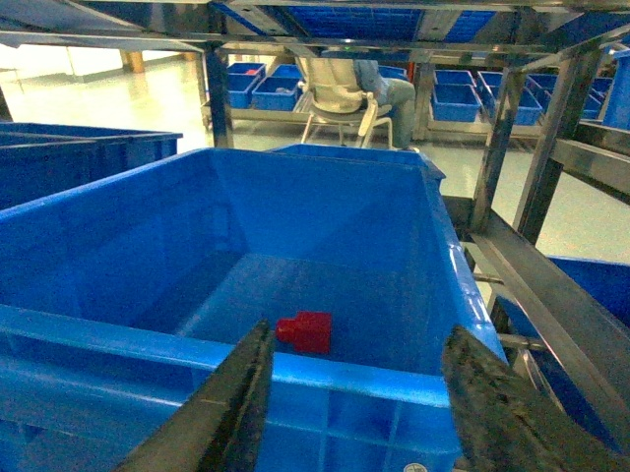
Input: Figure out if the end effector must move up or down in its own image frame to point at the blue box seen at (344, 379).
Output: Down.
